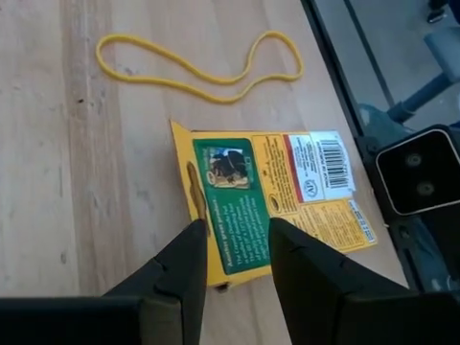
**Say whether the card box at pixel 270,207 is less than 6.6cm from the pincer tips.**
yes

